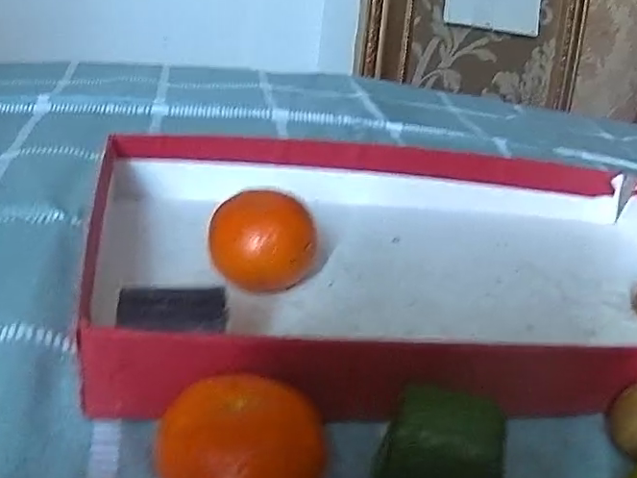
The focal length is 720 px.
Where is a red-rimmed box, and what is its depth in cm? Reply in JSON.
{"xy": [482, 274], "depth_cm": 31.7}
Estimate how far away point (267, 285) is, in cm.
27.4
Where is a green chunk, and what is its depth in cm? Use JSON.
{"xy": [445, 439], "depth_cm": 18.2}
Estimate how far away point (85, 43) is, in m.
0.83
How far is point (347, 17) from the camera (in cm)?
85.2
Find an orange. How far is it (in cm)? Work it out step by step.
Location: (237, 443)
Endpoints: (154, 455), (327, 455)
Span in pixels = 327 - 154 = 173 px
Physical span ≈ 4.3 cm
Distance from the camera = focal length × physical span / span in pixels = 720 × 4.3 / 173 = 17.9 cm
